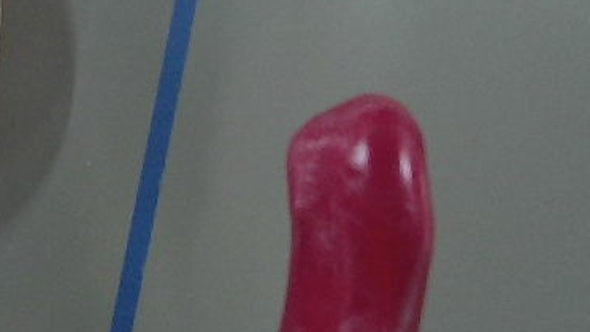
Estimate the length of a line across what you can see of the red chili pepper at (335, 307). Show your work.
Physical size ≈ 2.7 cm
Endpoints: (286, 303), (419, 314)
Size in pixels = √((419 - 286)² + (314 - 303)²) = 133 px
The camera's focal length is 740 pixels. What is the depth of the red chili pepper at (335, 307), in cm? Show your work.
Distance from the camera = focal length · physical size / size in pixels = 740 · 2.7 / 133 = 15.0 cm
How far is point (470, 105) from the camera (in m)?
0.317
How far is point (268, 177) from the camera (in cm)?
32.4
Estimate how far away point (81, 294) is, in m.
0.331
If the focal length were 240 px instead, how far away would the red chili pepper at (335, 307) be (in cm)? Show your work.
Distance from the camera = focal length · physical size / size in pixels = 240 · 2.7 / 133 = 4.9 cm
